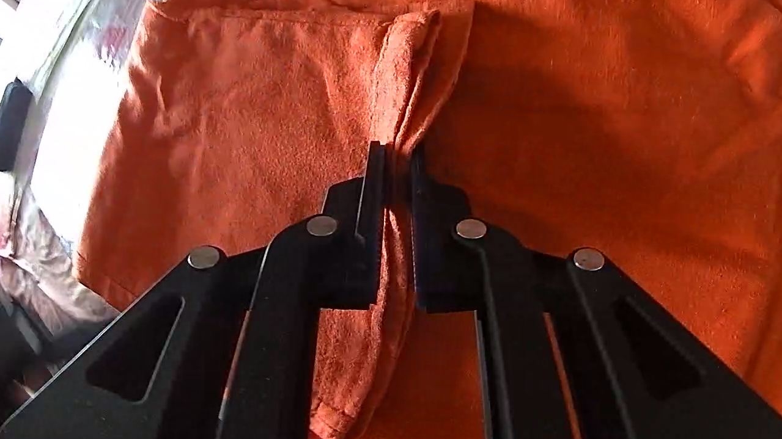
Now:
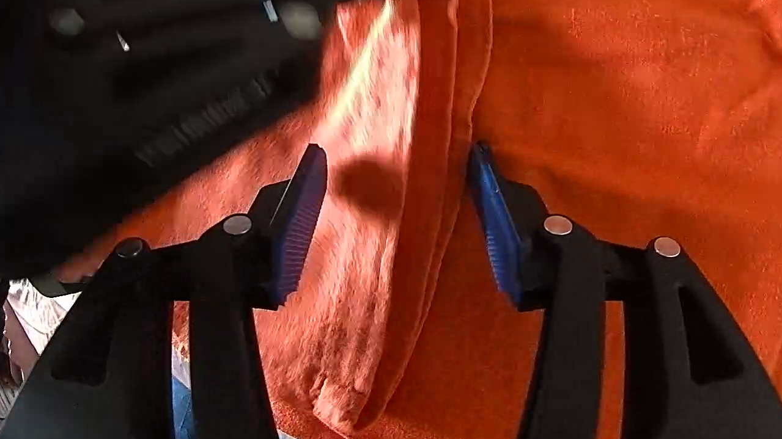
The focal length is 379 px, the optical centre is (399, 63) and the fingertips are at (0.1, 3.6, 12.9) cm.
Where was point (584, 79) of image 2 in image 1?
[561, 128]
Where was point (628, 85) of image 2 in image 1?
[604, 134]
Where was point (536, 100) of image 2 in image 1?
[512, 147]
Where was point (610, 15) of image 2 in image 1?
[589, 65]
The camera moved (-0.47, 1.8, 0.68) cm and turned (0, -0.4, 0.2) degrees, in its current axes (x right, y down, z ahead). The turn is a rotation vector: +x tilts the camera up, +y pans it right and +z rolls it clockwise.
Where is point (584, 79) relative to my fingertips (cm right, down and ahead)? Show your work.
In image 1: (561, 128)
Lens distortion: too large to triangulate
Depth: about 11.9 cm
Right of the camera: about 6.3 cm
Down from the camera: about 0.5 cm
Offset = (right, down, depth) - fingertips = (6.3, 0.5, 11.9) - (0.1, 3.6, 12.9) = (6.2, -3.1, -1.0) cm
Between the fingers? no
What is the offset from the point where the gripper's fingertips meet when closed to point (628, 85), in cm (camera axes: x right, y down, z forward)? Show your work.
In image 1: (604, 134)
Lens distortion: too large to triangulate
Depth: about 11.2 cm
Right of the camera: about 7.8 cm
Down from the camera: about 0.7 cm
Offset = (right, down, depth) - fingertips = (7.8, 0.7, 11.2) - (0.1, 3.6, 12.9) = (7.7, -2.9, -1.7) cm
Between the fingers? no
